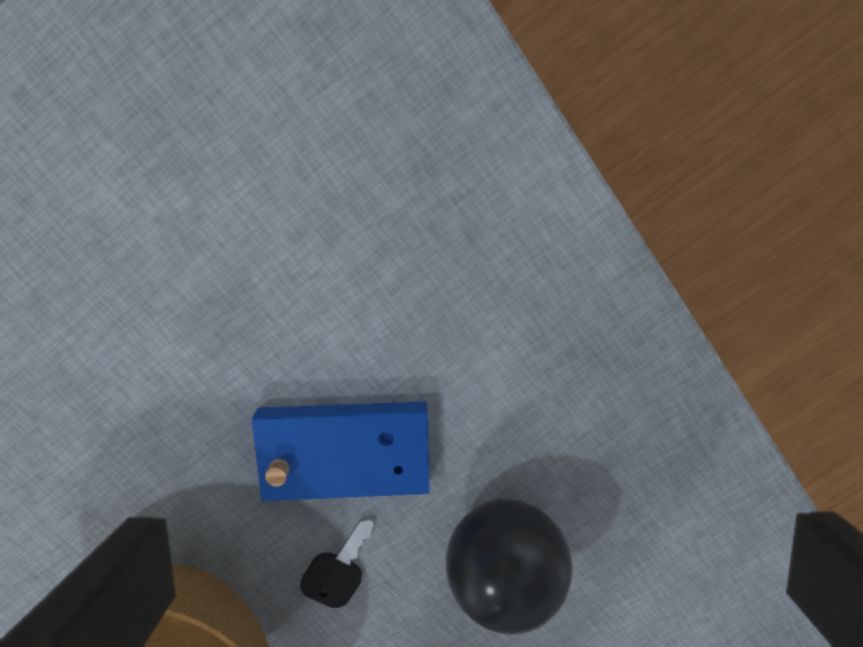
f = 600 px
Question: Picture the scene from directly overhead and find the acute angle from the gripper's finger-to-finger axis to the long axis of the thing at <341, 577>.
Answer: 58 deg

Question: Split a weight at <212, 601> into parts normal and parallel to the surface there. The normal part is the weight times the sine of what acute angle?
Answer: 16 deg

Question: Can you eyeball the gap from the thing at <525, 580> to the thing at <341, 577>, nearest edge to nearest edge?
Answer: 38 millimeters

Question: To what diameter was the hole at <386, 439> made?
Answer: 7 millimeters

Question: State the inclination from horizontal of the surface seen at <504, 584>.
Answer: 24 deg

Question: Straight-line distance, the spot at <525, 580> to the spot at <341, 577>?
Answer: 102 millimeters

